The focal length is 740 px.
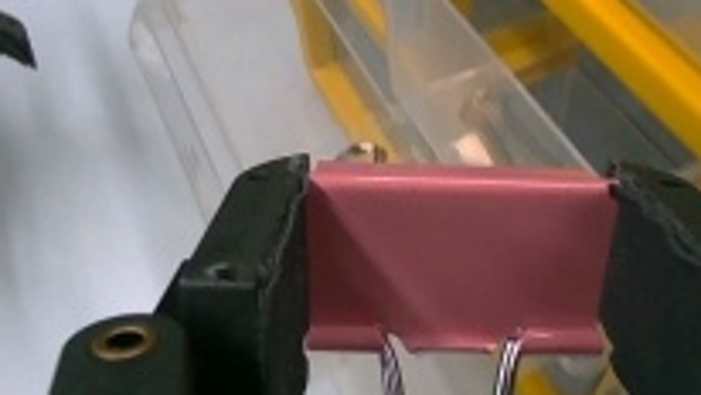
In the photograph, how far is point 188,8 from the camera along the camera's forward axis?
8.23 inches

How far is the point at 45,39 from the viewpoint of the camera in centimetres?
49.6

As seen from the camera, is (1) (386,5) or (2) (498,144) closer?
(2) (498,144)

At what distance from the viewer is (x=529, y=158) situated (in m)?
0.185

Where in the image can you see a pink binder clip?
(454, 257)

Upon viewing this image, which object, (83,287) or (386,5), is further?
(83,287)

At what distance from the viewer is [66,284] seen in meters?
0.387

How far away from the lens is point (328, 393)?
0.341 meters

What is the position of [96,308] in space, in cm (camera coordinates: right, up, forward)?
(-12.6, -5.5, 37.8)

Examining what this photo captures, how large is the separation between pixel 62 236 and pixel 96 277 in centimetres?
3.6

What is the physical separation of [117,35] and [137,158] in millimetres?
111

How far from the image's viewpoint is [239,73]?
0.233m

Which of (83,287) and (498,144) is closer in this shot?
(498,144)

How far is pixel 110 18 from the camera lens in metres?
0.504

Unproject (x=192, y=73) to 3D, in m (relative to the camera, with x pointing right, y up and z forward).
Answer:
(-0.041, 0.032, 0.192)

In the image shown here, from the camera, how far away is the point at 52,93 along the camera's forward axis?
18.38 inches

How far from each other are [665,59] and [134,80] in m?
0.378

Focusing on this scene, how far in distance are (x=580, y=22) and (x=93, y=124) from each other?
1.141 ft
